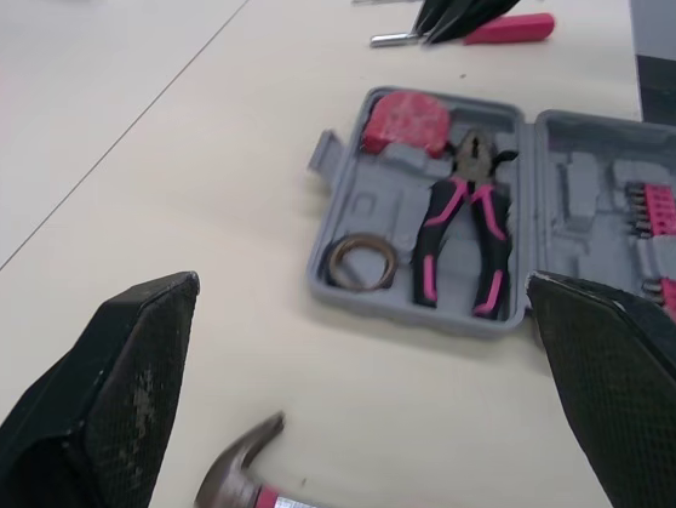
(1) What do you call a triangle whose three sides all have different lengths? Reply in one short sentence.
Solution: It is called a scalene triangle.
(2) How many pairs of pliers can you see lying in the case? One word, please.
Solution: One
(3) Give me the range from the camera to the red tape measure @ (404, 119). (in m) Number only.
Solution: 0.342
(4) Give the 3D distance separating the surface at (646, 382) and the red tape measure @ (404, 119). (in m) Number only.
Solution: 0.298
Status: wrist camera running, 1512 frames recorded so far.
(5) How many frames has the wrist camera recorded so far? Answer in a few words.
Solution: 1512 frames
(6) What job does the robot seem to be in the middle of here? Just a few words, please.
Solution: Packing or unpacking a toolkit
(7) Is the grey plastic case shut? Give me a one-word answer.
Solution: No
